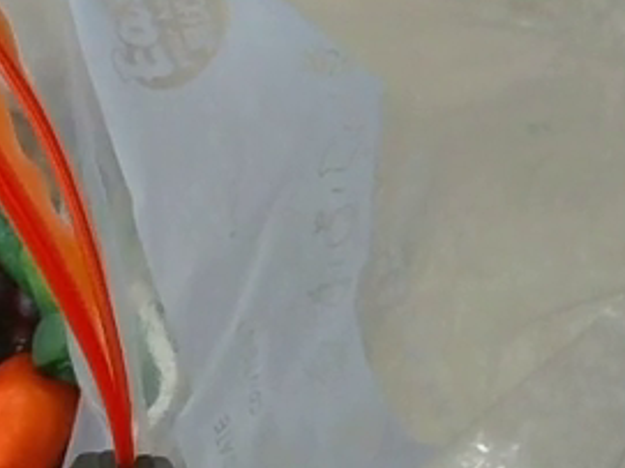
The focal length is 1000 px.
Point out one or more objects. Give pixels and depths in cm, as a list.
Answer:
- zip-top bag (439,130): 38.1 cm

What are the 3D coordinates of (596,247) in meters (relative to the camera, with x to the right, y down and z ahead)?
(0.090, 0.005, 0.347)

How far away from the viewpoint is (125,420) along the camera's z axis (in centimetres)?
9.7

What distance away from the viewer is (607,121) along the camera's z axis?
343 mm

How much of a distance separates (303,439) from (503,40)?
6.80 inches

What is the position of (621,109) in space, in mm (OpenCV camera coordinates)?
(96, -40, 340)

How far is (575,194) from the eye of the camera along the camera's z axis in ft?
1.152

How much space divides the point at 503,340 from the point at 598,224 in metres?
0.053

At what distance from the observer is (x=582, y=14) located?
1.138 ft

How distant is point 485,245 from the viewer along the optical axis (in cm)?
37.1

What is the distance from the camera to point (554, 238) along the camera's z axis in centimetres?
35.5

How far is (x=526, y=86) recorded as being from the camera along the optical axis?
0.360m

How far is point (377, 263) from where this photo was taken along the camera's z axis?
28.5 centimetres
